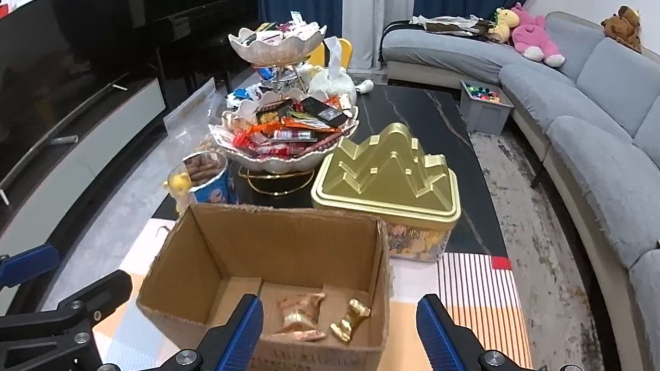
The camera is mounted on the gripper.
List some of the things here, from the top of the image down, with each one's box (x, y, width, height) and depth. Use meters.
pink plush toy: [511, 3, 54, 65]; 1.505 m
gray storage bin: [460, 80, 53, 55]; 1.453 m
gold lidded container: [311, 123, 150, 139]; 0.372 m
blue snack canister: [183, 150, 55, 54]; 0.389 m
gold wrapped candy: [330, 299, 41, 45]; 0.371 m

